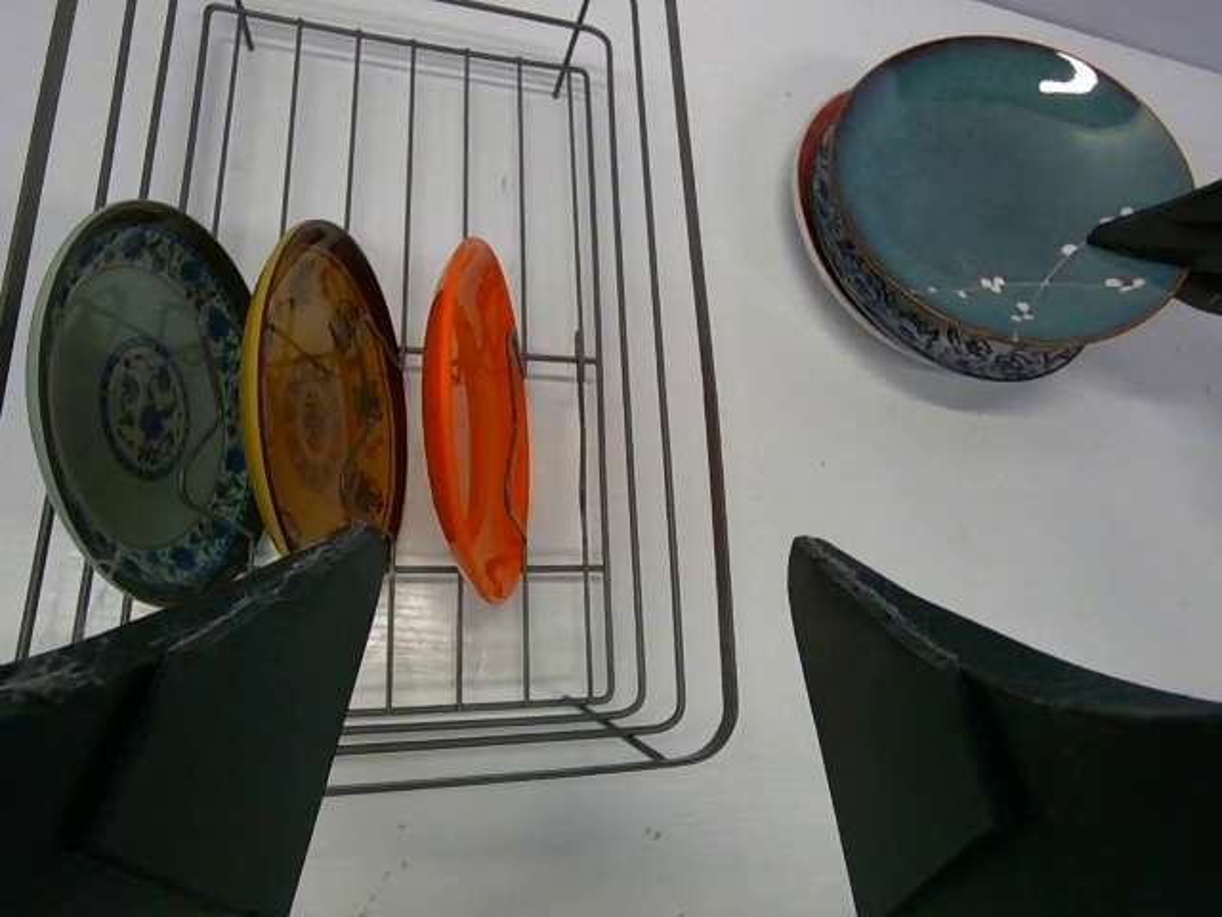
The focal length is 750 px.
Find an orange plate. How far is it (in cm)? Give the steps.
Pixel: (478, 430)
Edge pixels: (463, 244), (486, 598)
Size in pixels = sqrt((486 - 463)^2 + (598 - 244)^2) = 355 px
Physical size ≈ 13.3 cm
Distance = focal length * physical size / size in pixels = 750 * 13.3 / 355 = 28.1 cm
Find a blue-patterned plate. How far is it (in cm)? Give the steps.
Pixel: (142, 295)
Edge pixels: (131, 203), (151, 602)
Size in pixels = sqrt((151 - 131)^2 + (602 - 203)^2) = 400 px
Physical size ≈ 13.9 cm
Distance = focal length * physical size / size in pixels = 750 * 13.9 / 400 = 26.1 cm
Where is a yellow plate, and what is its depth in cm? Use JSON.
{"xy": [325, 405], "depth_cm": 30.8}
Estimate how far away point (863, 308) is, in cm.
44.4
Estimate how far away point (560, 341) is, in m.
0.418
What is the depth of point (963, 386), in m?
0.487
